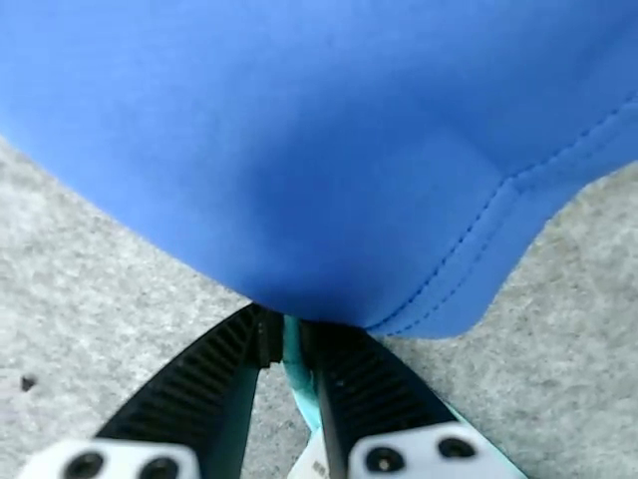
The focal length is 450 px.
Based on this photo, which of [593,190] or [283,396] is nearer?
[593,190]

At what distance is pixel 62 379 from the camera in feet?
0.424

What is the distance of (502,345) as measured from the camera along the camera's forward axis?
0.396ft

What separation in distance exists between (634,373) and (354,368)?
0.288 feet

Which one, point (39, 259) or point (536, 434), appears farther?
point (536, 434)

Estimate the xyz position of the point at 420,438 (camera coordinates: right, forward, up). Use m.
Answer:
(0.019, 0.075, -0.034)

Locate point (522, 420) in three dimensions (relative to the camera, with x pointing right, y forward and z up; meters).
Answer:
(0.065, 0.137, -0.056)

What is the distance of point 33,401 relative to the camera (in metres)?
0.134

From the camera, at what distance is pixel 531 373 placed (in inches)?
4.96

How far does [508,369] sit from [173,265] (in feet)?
0.308

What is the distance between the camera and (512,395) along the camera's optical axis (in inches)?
5.15

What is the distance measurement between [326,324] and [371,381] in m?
0.021

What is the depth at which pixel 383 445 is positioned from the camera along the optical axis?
74 mm

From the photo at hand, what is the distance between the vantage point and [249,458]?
0.484 ft

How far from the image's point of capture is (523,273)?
10.9 cm

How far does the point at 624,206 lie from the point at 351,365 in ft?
0.227

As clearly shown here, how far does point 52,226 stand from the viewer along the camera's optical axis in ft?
0.339

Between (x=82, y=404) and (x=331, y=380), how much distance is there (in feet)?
0.281

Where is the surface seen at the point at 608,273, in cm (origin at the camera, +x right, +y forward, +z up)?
(7.2, 10.9, -1.0)

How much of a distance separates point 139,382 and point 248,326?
44 millimetres

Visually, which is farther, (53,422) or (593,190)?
(53,422)
